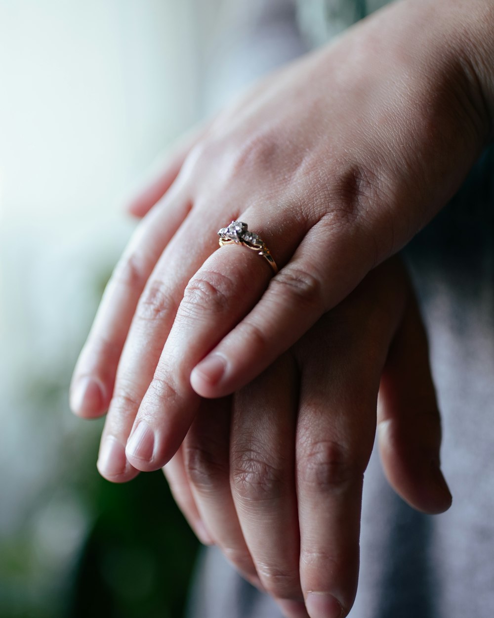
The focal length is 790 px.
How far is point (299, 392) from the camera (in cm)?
21.0
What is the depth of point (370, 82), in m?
0.226
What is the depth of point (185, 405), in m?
0.198
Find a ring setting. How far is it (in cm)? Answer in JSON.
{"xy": [246, 240], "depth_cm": 20.8}
